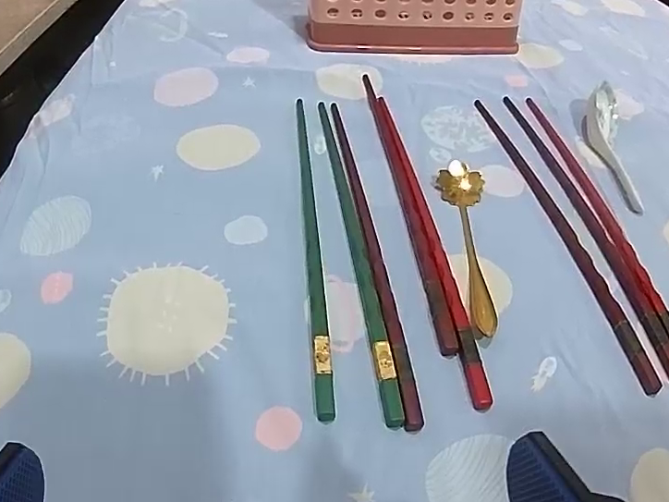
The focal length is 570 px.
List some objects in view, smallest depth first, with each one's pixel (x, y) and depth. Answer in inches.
- red chopstick: [414, 419], 8.6 in
- red chopstick: [480, 395], 8.8 in
- red chopstick: [628, 341], 9.1 in
- green chopstick: [385, 372], 9.3 in
- green chopstick: [322, 375], 9.4 in
- red chopstick: [445, 335], 9.6 in
- gold spoon: [461, 187], 11.9 in
- white spoon: [600, 118], 13.7 in

